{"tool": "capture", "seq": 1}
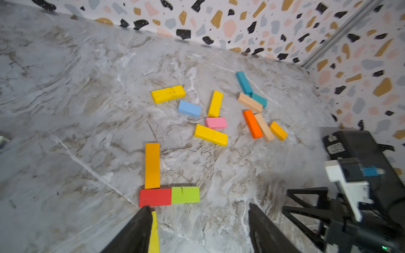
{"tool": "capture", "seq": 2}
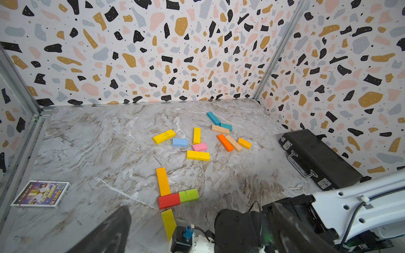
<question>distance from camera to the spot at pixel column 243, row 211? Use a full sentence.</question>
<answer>The range from the camera to the spot at pixel column 243, row 211 is 456 mm.</answer>
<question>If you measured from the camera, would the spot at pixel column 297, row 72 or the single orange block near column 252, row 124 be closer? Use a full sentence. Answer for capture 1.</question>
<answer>Of the two, the spot at pixel column 297, row 72 and the single orange block near column 252, row 124, the one nearest the camera is the single orange block near column 252, row 124.</answer>
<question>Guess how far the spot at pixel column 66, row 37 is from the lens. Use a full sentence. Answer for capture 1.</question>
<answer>The spot at pixel column 66, row 37 lies at roughly 376 mm from the camera.</answer>
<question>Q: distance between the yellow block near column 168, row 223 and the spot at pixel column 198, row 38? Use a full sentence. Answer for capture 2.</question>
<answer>The vector from the yellow block near column 168, row 223 to the spot at pixel column 198, row 38 has a length of 688 mm.</answer>
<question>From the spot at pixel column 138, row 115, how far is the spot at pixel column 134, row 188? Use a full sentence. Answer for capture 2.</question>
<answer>The spot at pixel column 138, row 115 and the spot at pixel column 134, row 188 sit about 331 mm from each other.</answer>
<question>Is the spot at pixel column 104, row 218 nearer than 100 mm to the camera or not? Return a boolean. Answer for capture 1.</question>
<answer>False</answer>
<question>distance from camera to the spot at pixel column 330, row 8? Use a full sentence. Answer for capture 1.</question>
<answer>Looking through the camera, the spot at pixel column 330, row 8 is about 542 mm away.</answer>
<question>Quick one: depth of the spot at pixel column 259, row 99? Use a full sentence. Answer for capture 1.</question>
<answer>The spot at pixel column 259, row 99 appears at a camera distance of 494 mm.</answer>
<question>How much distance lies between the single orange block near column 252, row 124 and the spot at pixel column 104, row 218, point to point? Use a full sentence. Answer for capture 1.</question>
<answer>The straight-line distance between the single orange block near column 252, row 124 and the spot at pixel column 104, row 218 is 411 mm.</answer>
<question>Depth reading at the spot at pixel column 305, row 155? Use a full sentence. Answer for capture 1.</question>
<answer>The depth of the spot at pixel column 305, row 155 is 472 mm.</answer>
